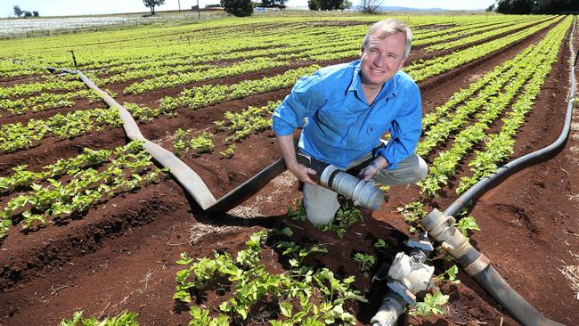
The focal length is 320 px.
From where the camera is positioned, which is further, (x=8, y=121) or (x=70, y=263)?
(x=8, y=121)

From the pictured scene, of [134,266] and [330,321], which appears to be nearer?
[330,321]

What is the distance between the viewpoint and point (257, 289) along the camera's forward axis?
267 centimetres

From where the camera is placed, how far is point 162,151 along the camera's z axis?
5043 millimetres

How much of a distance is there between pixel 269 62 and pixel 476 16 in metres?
53.9

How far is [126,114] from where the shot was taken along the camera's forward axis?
6887 millimetres

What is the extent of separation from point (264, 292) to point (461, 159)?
14.2 feet

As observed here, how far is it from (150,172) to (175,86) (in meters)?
5.64

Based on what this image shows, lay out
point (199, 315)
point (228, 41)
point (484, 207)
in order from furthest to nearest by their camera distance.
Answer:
1. point (228, 41)
2. point (484, 207)
3. point (199, 315)

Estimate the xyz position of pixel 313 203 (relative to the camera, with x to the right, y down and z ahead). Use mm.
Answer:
(278, 461, 3639)

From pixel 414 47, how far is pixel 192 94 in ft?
48.3

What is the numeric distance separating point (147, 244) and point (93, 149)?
3.17 metres

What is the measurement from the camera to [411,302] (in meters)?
2.48

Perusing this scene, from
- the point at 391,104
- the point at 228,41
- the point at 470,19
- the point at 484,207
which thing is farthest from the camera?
the point at 470,19

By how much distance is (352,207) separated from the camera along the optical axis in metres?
3.96

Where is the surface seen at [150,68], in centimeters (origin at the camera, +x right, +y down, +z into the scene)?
(-532, -364, 1230)

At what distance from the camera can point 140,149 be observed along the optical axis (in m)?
5.31

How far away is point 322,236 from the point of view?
3596mm

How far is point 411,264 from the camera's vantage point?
2631mm

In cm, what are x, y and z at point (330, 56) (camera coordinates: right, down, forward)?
(193, -496, 1491)

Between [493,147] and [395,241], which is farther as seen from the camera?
[493,147]

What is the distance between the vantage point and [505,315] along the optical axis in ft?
9.30

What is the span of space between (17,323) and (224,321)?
5.87ft
